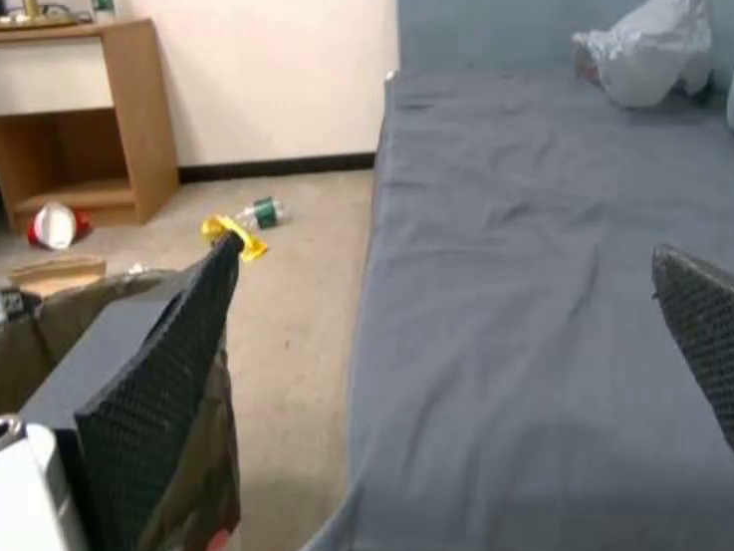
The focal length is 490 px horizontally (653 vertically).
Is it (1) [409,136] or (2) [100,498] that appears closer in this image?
(2) [100,498]

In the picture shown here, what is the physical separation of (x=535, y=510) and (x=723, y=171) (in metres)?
0.531

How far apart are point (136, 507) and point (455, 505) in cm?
22.8

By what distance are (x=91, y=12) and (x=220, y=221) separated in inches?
30.06

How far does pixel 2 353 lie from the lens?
20.70 inches

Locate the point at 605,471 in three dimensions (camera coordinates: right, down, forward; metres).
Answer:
(0.142, 0.088, 0.278)

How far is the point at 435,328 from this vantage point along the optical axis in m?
0.380

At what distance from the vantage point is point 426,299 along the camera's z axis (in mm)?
416

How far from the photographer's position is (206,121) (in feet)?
5.645

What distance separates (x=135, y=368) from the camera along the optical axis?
86 mm

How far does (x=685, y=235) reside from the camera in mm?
468

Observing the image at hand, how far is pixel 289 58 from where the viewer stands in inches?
64.26

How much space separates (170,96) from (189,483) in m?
1.455

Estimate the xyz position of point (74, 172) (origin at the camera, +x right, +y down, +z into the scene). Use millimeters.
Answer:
(-969, -257, 1706)

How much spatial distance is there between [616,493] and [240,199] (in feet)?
4.859

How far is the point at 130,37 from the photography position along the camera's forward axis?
1475 mm

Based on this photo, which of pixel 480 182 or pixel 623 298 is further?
pixel 480 182

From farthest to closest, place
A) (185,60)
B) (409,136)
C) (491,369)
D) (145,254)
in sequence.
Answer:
(185,60), (145,254), (409,136), (491,369)

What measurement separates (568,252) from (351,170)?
53.11 inches

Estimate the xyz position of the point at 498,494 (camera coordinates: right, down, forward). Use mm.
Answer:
(78, 97, 283)

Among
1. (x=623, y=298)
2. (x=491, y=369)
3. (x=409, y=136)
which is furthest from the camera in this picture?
(x=409, y=136)

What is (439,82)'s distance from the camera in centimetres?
114.7
